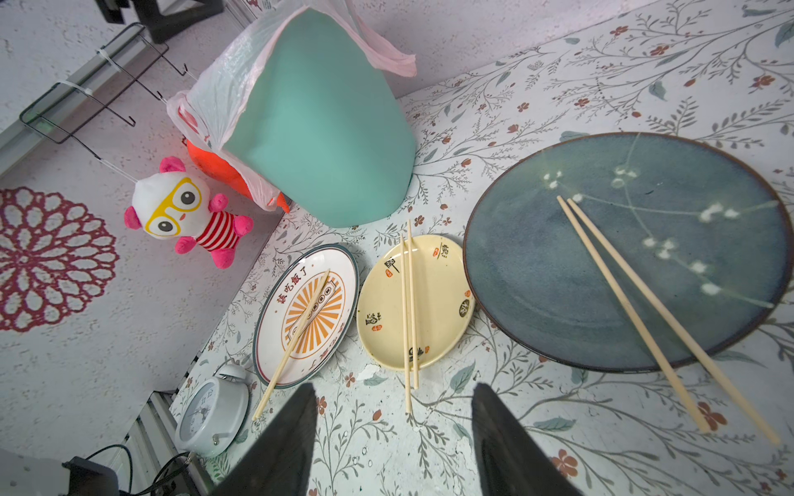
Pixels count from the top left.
Query: how far away is the mint-green bin @ 324,137 from the camera in this shot
Result: About 0.323m.
Query: Check whether the width of the mint-green bin @ 324,137 is under 0.14m. Reply YES or NO.
Result: NO
Query: Between the chopstick @ 696,414 and the white sunburst plate @ 296,286, which is at greater depth?
Result: The white sunburst plate, it's more distant.
